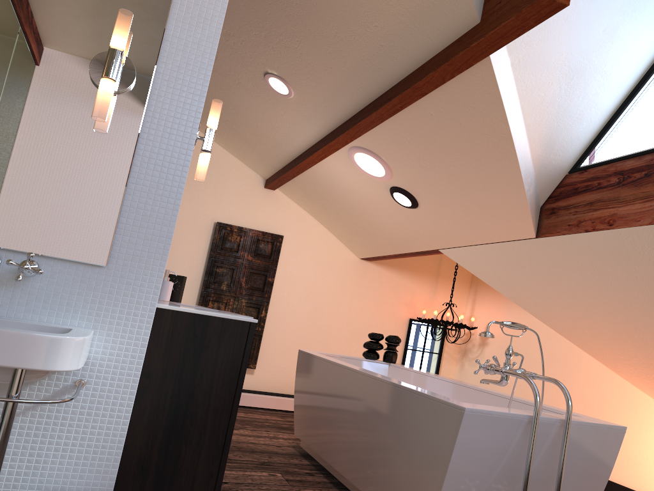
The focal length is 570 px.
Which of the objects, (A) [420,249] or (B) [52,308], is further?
(A) [420,249]

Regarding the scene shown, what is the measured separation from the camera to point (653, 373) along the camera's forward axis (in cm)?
299

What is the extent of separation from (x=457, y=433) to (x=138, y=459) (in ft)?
3.77

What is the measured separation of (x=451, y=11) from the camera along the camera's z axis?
7.45 ft

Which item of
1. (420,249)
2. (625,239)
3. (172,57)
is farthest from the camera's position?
(420,249)

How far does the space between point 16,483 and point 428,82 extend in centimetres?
224

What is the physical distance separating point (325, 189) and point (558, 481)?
3080 millimetres

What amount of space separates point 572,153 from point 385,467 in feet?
6.34

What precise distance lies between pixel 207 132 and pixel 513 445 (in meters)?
1.71

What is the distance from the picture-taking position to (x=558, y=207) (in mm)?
3186

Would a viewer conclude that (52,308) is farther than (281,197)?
No

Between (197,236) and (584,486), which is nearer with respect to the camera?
(584,486)

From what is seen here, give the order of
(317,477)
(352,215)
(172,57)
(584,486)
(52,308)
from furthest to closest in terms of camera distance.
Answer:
(352,215), (317,477), (584,486), (172,57), (52,308)

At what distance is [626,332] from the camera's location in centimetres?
302

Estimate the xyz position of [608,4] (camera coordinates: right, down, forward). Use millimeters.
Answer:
(1252, -1171, 2519)

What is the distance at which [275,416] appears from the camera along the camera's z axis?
16.2ft

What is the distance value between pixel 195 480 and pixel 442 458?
93 centimetres

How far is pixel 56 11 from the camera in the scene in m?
1.67

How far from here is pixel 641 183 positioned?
2.69 metres

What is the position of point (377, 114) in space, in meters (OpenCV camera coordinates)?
(0.28, -0.84, 3.10)

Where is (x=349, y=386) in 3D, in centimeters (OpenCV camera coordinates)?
(12, 65, 312)

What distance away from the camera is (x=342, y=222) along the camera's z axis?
5188 millimetres

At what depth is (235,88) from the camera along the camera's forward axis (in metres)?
4.02
